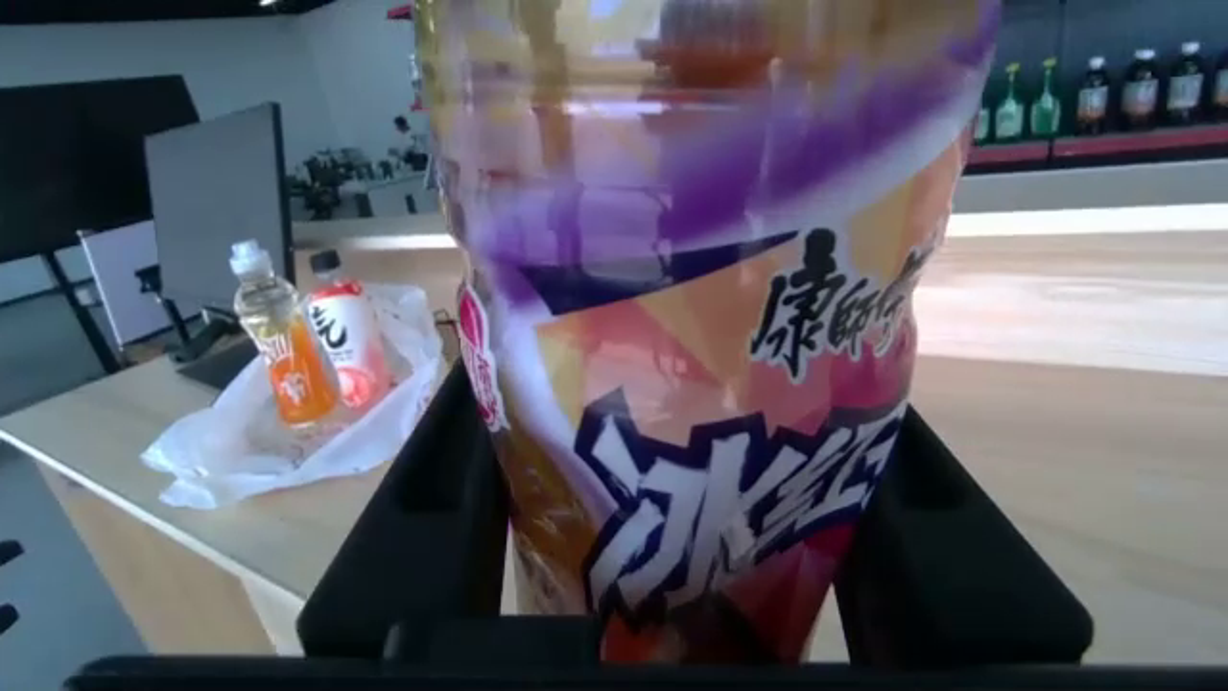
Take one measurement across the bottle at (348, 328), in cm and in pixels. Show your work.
Real span ~ 5.8 cm
Endpoints: (320, 339), (374, 319)
Span in the image = sqrt((374 - 320)**2 + (339 - 319)**2) = 58 px
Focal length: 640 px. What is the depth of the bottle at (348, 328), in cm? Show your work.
Depth = focal length * real span / span in the image = 640 * 5.8 / 58 = 64.0 cm
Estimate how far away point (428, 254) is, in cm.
98.8
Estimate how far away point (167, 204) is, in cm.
109.1
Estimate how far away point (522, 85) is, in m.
0.058
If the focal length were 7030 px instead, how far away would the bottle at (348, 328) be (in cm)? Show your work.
Depth = focal length * real span / span in the image = 7030 * 5.8 / 58 = 703.0 cm
